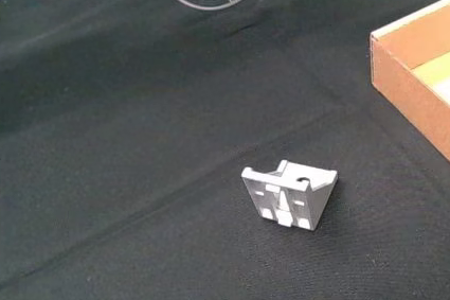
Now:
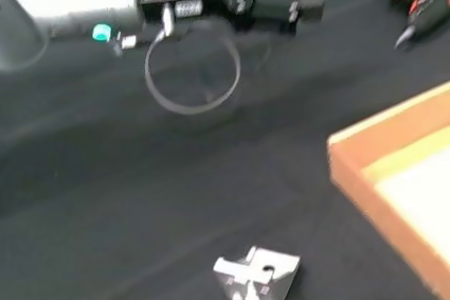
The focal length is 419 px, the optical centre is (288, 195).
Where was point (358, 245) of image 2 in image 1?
[405, 156]
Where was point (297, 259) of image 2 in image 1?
[334, 172]
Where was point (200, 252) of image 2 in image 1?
[225, 166]
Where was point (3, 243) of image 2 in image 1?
[14, 159]
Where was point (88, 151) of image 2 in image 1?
[99, 62]
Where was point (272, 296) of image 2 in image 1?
[308, 210]
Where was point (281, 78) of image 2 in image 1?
out of view
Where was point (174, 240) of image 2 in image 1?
[195, 153]
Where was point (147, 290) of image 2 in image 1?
[168, 207]
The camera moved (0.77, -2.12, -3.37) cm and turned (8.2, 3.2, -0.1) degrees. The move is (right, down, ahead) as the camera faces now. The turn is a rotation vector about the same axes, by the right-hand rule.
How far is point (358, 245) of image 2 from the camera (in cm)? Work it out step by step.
Same point in image 1: (405, 156)
Lens distortion: small
With the camera's turn undone = (405, 156) rotated by (-8.2, -3.2, 0.1) degrees = (380, 216)
Parallax in y = 216 - 245 = -29 px
Pixels from centre = 216 - 195 = 21 px
Depth = (focal length × move down - pixels from centre × move ahead) / parallax = (419 × (-2.12) - 21 × (-3.37)) / (-29) = (-888.28 - (-70.77)) / (-29) = -817.51 / (-29) = 28.2 cm
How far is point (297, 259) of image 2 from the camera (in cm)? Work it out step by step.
Same point in image 1: (334, 172)
Lens distortion: small
With the camera's turn undone = (334, 172) rotated by (-8.2, -3.2, 0.1) degrees = (310, 232)
Parallax in y = 232 - 259 = -27 px
Pixels from centre = 232 - 195 = 37 px
Depth = (focal length × move down - pixels from centre × move ahead) / parallax = (419 × (-2.12) - 37 × (-3.37)) / (-27) = (-888.28 - (-124.69)) / (-27) = -763.59 / (-27) = 28.3 cm
